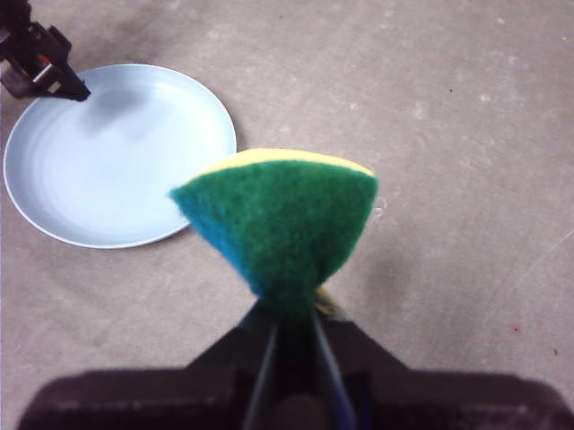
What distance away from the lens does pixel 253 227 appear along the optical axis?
105 millimetres

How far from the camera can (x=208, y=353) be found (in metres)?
0.086

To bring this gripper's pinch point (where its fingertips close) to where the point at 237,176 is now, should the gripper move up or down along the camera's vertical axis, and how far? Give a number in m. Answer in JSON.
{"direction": "up", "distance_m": 0.036}

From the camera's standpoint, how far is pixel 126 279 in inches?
13.44

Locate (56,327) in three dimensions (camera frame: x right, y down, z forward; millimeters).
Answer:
(-187, 89, 319)

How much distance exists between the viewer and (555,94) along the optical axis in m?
0.494

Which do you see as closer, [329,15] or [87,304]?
[87,304]

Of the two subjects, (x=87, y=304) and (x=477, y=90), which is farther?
(x=477, y=90)

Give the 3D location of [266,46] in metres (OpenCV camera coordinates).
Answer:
(-0.032, -0.199, 0.480)

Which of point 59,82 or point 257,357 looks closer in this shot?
point 257,357

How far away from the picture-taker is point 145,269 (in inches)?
13.67

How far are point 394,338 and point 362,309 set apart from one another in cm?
3.4

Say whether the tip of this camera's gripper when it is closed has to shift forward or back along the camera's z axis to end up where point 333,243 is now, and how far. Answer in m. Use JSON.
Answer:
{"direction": "back", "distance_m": 0.020}

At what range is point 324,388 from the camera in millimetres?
87

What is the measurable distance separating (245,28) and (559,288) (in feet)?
1.441

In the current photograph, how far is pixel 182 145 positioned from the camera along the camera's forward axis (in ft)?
1.308

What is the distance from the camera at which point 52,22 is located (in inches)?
18.05

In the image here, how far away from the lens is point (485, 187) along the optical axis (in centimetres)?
42.2

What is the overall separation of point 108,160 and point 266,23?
257mm

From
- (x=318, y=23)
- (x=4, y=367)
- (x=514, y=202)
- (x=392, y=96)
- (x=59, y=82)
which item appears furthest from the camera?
(x=318, y=23)

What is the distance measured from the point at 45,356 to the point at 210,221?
28.1 centimetres

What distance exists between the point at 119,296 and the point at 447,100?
0.402m

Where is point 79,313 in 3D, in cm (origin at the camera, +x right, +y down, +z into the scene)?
(-17.2, 8.0, 32.6)

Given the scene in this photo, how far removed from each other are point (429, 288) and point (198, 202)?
0.998 ft

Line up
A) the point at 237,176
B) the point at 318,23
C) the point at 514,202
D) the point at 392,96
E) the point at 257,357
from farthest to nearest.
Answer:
the point at 318,23
the point at 392,96
the point at 514,202
the point at 237,176
the point at 257,357

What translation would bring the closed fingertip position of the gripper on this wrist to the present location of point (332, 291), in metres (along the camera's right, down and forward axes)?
(0.033, 0.042, 0.220)

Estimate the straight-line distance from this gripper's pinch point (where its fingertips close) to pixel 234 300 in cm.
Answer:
22.1
